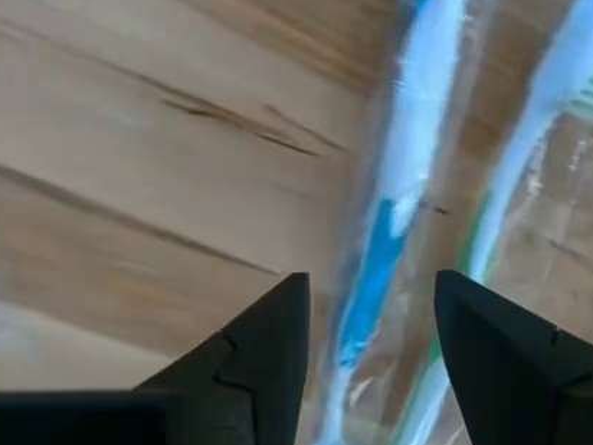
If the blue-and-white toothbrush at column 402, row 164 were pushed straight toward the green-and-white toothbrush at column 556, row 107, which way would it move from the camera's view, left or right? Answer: right
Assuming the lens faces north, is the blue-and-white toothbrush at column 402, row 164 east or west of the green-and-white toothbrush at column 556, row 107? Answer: west
